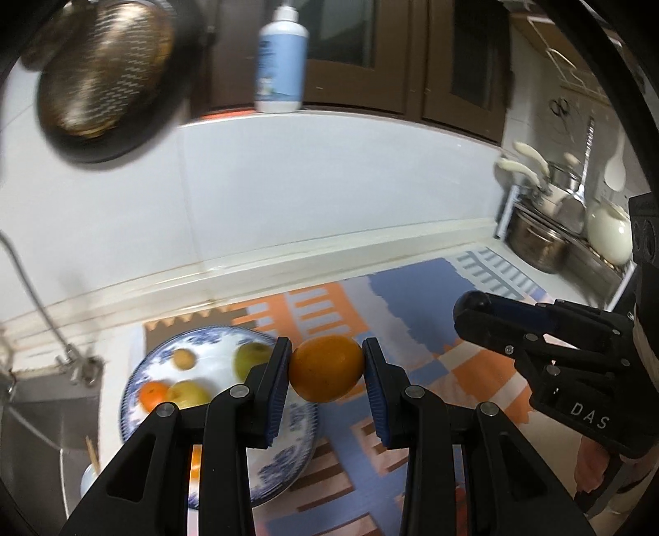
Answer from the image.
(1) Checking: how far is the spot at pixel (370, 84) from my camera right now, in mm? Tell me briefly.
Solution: Depth: 325 mm.
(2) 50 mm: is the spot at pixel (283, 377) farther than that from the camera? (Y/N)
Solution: Y
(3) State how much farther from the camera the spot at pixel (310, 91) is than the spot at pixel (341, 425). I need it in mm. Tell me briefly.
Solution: Roughly 84 mm.
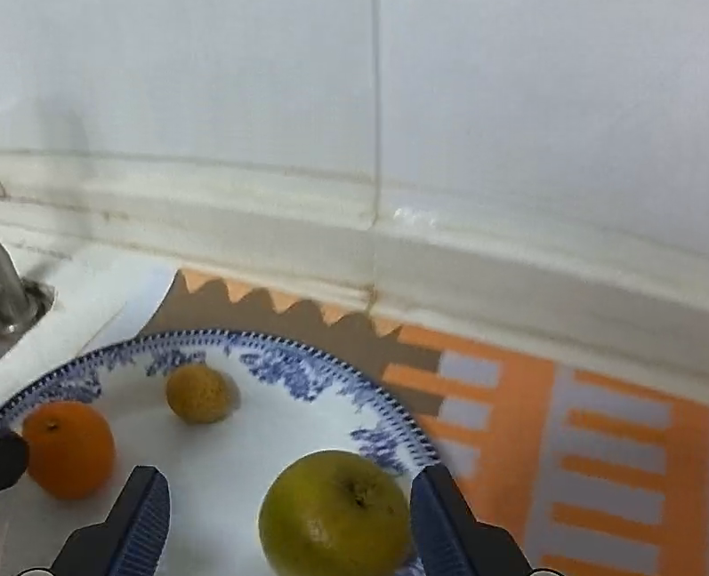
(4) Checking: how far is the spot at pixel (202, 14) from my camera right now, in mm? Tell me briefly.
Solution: Depth: 248 mm.
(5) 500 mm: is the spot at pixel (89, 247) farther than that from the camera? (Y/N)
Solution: N
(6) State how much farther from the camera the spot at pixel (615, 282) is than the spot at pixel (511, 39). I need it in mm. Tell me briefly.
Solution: Roughly 36 mm.
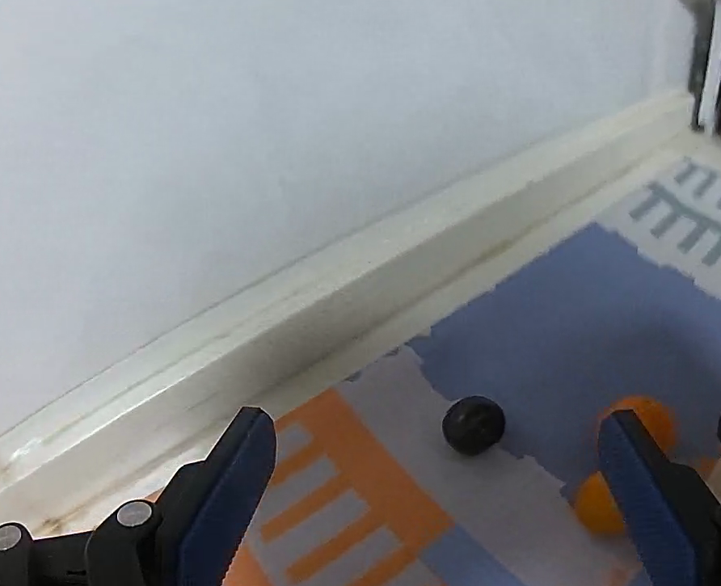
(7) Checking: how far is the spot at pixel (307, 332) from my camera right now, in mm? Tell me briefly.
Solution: Depth: 281 mm.
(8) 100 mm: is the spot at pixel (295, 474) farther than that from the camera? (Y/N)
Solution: Y
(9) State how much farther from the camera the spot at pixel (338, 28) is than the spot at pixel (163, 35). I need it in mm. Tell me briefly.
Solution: Roughly 42 mm.
